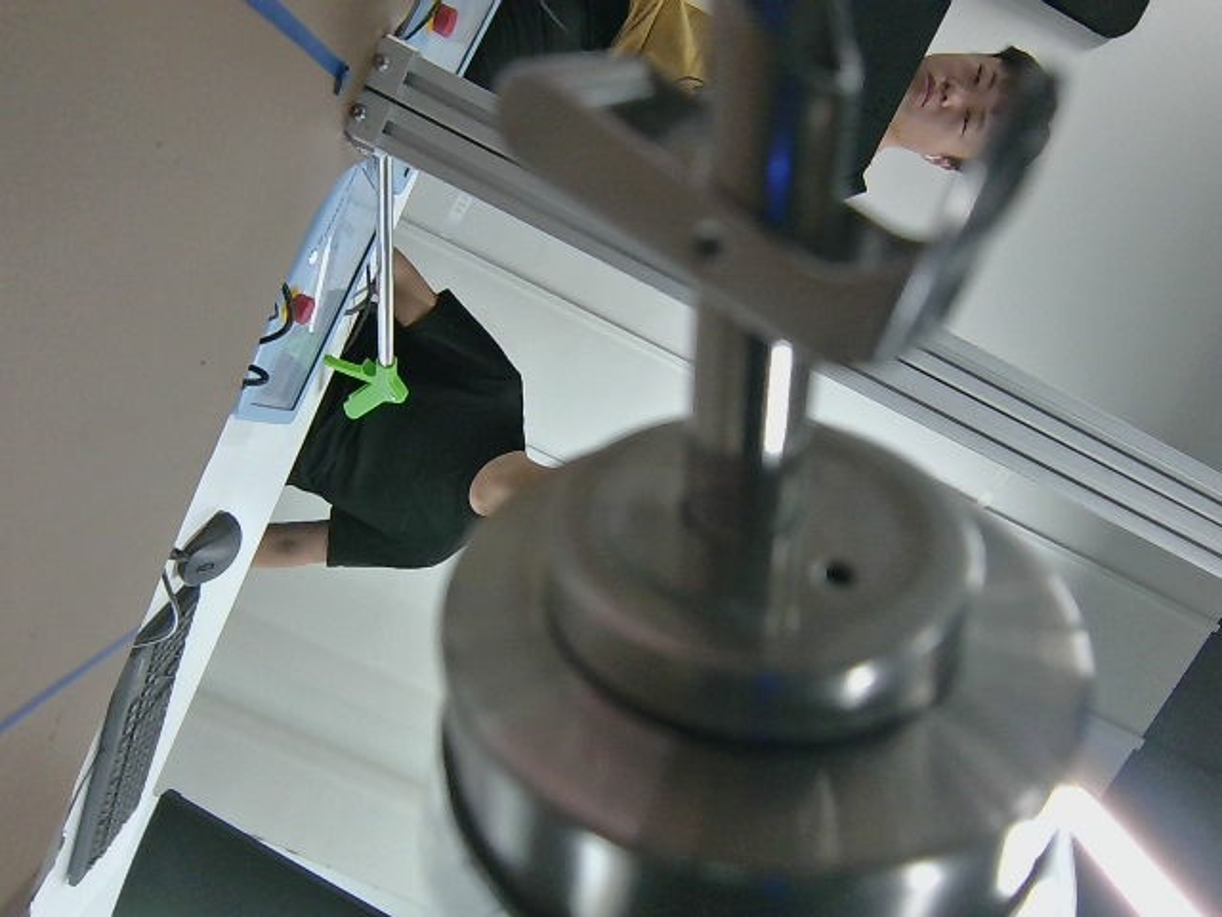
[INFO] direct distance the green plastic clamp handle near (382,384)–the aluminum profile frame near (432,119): 68 cm
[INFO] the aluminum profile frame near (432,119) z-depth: 54 cm
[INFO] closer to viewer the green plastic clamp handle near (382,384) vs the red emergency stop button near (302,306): the red emergency stop button
